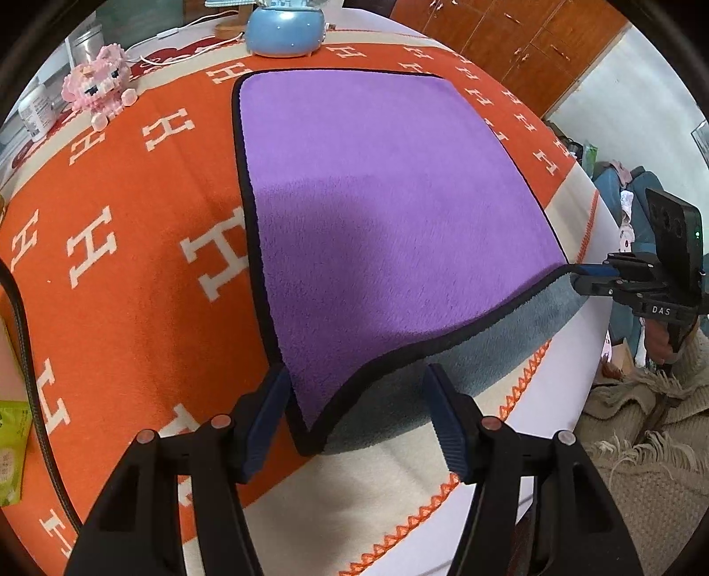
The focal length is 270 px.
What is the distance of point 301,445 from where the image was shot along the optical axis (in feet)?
0.38

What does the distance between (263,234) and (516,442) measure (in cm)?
15.3

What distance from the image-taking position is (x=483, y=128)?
0.26 meters

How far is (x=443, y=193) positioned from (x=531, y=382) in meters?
0.16

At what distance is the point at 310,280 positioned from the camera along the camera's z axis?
0.476ft

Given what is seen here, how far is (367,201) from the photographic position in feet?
0.56

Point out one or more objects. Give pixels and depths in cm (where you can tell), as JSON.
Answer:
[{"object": "towel", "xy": [377, 212], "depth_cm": 17.1}, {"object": "orange blanket", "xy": [123, 212]}, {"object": "pink block pig", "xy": [95, 86]}]

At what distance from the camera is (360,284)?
15.2 centimetres

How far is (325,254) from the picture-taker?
5.98 inches

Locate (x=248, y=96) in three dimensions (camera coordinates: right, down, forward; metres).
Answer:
(-0.093, -0.183, 0.181)

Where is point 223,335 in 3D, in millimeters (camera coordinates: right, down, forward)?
(-66, 18, 128)

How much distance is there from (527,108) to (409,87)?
37.3cm

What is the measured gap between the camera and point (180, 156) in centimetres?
15.3

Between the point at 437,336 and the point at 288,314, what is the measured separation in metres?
0.09

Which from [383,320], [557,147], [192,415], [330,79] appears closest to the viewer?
[192,415]

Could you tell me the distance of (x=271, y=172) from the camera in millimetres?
161

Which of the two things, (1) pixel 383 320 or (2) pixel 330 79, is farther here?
(2) pixel 330 79

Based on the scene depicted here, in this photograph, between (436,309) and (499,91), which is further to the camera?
(499,91)
